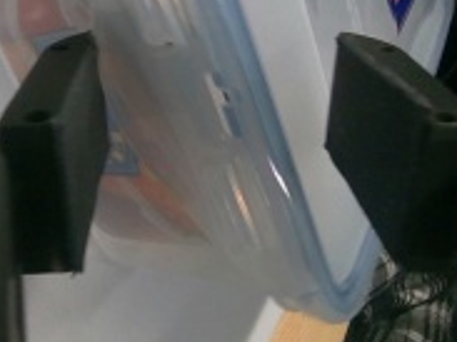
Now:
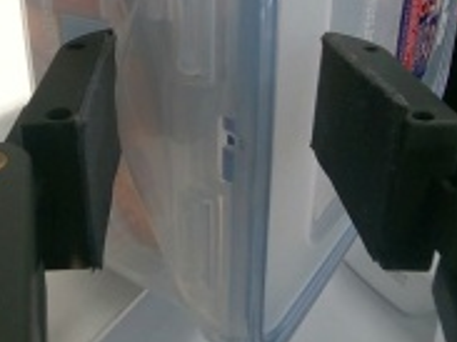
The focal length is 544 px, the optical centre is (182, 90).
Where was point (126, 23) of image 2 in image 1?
moved
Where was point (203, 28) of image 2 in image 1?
moved
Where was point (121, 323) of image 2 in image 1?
out of view
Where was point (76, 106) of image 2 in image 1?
on the gripper
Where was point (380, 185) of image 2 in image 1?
on the gripper
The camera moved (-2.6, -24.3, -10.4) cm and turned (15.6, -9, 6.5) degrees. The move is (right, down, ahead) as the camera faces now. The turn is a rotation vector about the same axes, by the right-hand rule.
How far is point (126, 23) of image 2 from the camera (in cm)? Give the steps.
In image 1: it moved, so can't triangulate
Depth by eye ≈ 14.4 cm
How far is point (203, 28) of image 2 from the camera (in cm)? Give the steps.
In image 1: it moved, so can't triangulate
Depth by eye ≈ 11.8 cm
